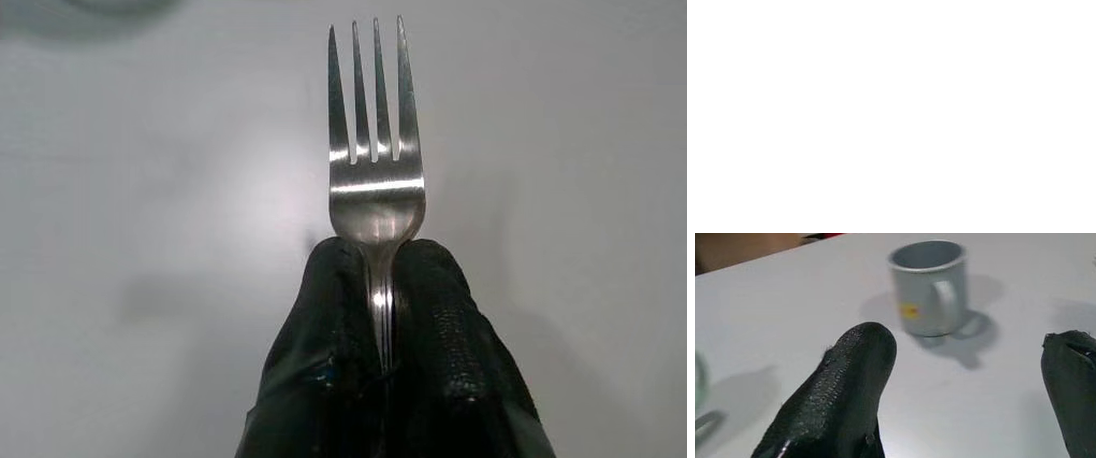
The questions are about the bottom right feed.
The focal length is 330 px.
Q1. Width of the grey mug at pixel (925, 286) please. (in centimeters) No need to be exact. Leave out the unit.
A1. 7

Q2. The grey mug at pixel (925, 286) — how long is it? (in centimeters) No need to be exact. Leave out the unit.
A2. 11

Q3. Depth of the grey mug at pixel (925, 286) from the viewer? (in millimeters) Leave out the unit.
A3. 304

